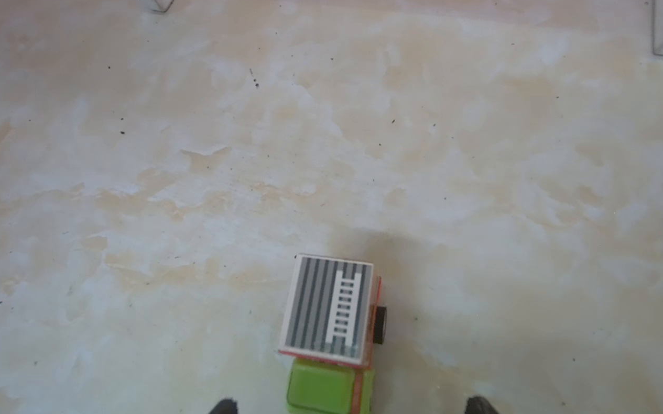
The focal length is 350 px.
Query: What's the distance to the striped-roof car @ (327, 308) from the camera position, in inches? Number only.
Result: 4.3
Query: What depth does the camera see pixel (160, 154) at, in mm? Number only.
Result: 192
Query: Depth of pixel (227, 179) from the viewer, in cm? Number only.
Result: 17.7
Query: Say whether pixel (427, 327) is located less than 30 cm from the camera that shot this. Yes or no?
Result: yes
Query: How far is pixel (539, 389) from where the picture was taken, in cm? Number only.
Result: 11.7
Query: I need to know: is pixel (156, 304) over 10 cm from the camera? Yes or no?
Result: yes
